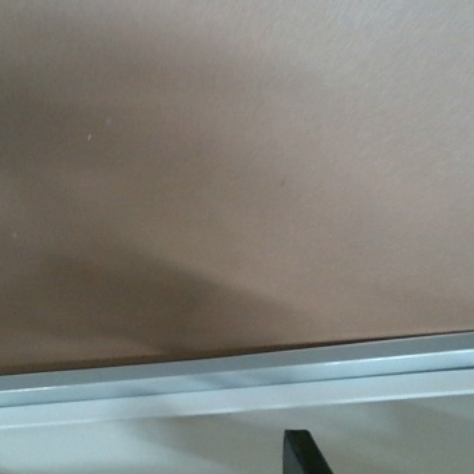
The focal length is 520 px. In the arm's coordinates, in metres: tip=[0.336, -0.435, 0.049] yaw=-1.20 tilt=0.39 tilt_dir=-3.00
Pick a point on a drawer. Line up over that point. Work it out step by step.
Drawer: pixel (244, 383)
Where the gripper would land: (152, 340)
Offset right in the picture: about 0.037 m
Offset up in the picture: about -0.005 m
Picture right, in the arm's axes = (cos(yaw), sin(yaw)) = (cos(-1.20), sin(-1.20)) = (0.362, -0.932)
Picture up, in the arm's axes = (-sin(yaw), cos(yaw)) = (0.932, 0.362)
Move = offset right * picture right + offset up * picture up = 0.037 * (0.362, -0.932) + (-0.005) * (0.932, 0.362) = (0.009, -0.036) m
Goal = tip + move = (0.336, -0.435) + (0.009, -0.036) = (0.345, -0.471) m
Distance to move = sqrt(0.009^2 + (-0.036)^2) = 0.037 m
Lined up already (within 0.02 m)? 0.037 >= 0.02, so no
